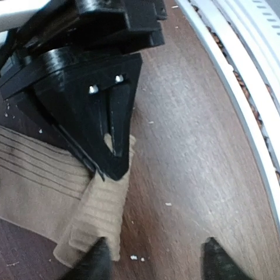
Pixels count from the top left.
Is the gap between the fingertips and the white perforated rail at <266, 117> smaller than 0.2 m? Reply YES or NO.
YES

